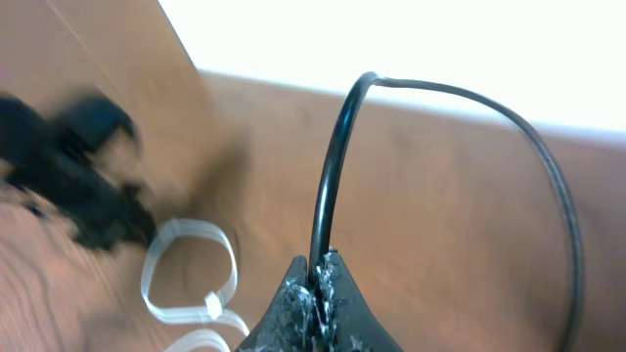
For point (156, 89) and point (217, 289), which is farther from the camera?
point (156, 89)
For point (79, 42) and point (435, 184), which is farther from the camera?
point (79, 42)
For point (157, 186) and point (231, 303), which is farther from the camera?
point (157, 186)
Estimate depth: point (594, 192). (Unit: cm) Number only.
38.9
How far are point (217, 289) and point (156, 89) from each other in cm? Number only.
70.7
